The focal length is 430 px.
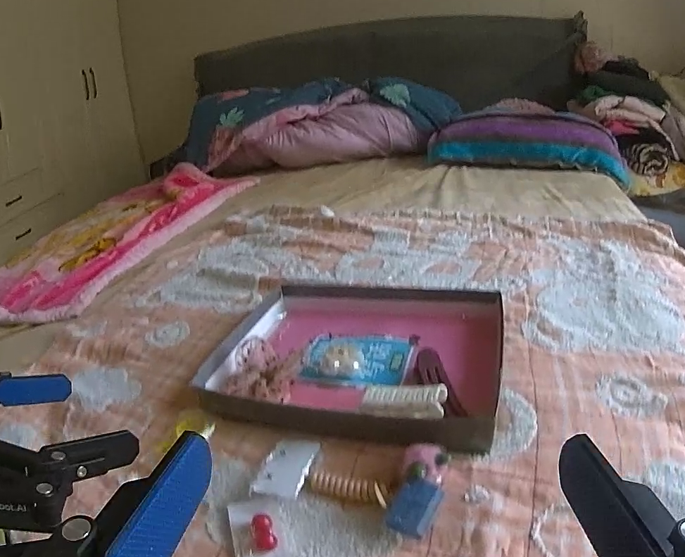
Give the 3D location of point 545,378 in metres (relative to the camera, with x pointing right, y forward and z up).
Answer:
(0.208, 0.400, -0.100)

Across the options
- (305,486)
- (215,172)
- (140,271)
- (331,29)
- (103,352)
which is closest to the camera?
(305,486)

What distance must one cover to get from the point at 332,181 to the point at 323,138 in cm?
24.3

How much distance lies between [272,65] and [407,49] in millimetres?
754

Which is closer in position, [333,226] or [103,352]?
[103,352]

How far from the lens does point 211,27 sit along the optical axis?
2330mm

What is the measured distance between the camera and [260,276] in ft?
2.318

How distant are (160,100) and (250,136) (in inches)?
67.51

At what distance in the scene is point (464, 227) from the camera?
81.4 cm

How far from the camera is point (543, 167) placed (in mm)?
1208

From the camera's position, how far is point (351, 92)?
1.511 m

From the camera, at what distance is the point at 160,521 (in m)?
0.082

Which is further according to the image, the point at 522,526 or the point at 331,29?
the point at 331,29

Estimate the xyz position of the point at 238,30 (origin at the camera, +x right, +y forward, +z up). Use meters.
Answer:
(-0.670, 2.305, 1.533)

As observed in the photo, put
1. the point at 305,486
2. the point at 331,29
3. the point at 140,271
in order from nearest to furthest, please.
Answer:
the point at 305,486 → the point at 140,271 → the point at 331,29

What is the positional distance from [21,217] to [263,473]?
2.519m

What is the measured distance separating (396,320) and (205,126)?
130.8 centimetres

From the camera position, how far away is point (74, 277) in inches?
32.78

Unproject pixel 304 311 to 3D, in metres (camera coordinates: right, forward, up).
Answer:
(-0.053, 0.595, -0.045)

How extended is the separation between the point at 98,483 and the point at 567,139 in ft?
4.492

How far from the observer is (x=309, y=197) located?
1.166 m

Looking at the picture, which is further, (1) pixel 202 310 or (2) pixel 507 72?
(2) pixel 507 72

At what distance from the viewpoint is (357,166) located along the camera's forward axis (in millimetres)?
1453
